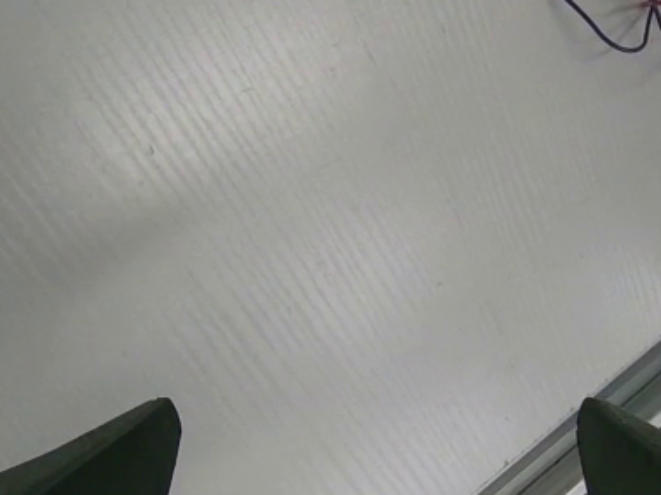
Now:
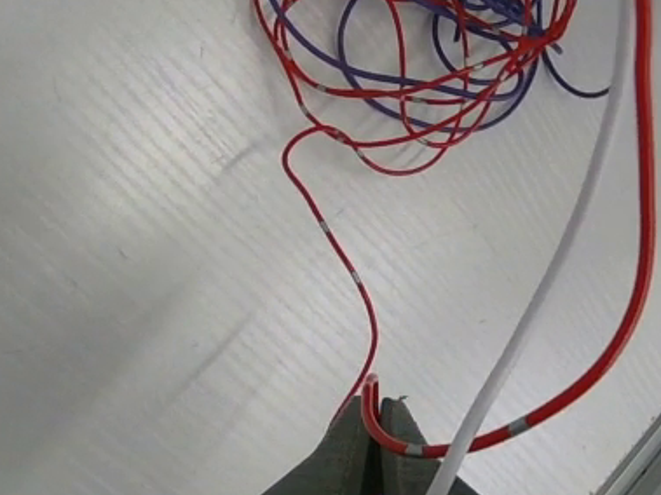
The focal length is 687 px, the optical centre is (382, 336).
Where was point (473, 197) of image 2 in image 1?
[453, 175]
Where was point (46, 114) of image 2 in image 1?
[119, 16]
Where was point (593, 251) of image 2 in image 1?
[546, 248]
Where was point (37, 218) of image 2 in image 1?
[92, 100]
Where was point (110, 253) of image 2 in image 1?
[145, 144]
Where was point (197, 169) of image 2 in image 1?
[231, 93]
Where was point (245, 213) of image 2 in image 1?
[262, 139]
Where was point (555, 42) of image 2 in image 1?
moved
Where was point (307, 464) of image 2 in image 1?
on the gripper
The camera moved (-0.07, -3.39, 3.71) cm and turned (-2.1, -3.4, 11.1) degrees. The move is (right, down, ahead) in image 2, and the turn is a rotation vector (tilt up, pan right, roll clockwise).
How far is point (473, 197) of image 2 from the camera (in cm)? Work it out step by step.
In image 1: (453, 175)
Lens distortion: small
Corrected for the turn = (453, 175) rotated by (2.1, 3.4, -11.1) degrees = (460, 132)
Parallax in y = 132 - 197 = -65 px
Pixels from centre = 132 - 336 = -204 px
Depth = (focal length * move down - pixels from centre * move ahead) / parallax = (687 * (-3.39) - (-204) * 3.71) / (-65) = (-2328.93 - (-756.84)) / (-65) = -1572.09 / (-65) = 24.2 cm
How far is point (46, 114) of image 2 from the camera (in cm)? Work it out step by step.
In image 1: (119, 16)
Lens distortion: small
Corrected for the turn = (119, 16) rotated by (2.1, 3.4, -11.1) degrees = (103, 46)
Parallax in y = 46 - 114 = -68 px
Pixels from centre = 46 - 336 = -290 px
Depth = (focal length * move down - pixels from centre * move ahead) / parallax = (687 * (-3.39) - (-290) * 3.71) / (-68) = (-2328.93 - (-1075.9)) / (-68) = -1253.03 / (-68) = 18.4 cm
